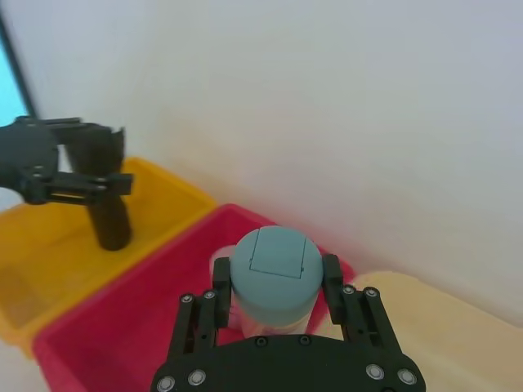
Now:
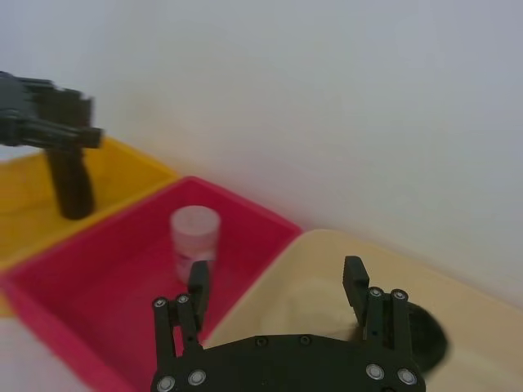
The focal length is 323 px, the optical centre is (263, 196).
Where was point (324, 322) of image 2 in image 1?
out of view
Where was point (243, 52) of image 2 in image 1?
[370, 62]
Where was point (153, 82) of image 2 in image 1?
[254, 96]
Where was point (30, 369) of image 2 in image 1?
out of view
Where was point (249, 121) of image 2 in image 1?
[371, 145]
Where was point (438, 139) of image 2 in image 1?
out of view
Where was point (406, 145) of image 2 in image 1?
out of view
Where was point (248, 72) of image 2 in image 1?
[375, 86]
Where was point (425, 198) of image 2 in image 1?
out of view
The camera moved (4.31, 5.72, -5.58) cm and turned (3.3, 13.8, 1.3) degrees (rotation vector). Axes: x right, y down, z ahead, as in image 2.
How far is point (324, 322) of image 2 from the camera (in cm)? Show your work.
In image 1: out of view, so can't triangulate
Depth by eye ≈ 35.0 cm
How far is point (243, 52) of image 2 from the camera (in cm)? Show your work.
In image 1: (370, 62)
Lens distortion: small
Without the rotation = (370, 62) rotated by (-3.3, -13.8, -1.3) degrees = (285, 88)
Disparity in x = 285 − 243 = 42 px
Pixels from centre = 285 − 263 = 22 px
Depth = (focal length × move right − pixels from centre × move ahead) ÷ disparity = (323 × 4.31 − 22 × (-5.58)) ÷ 42 = (1392.13 − (-122.76)) ÷ 42 = 1514.89 ÷ 42 = 36.1 cm
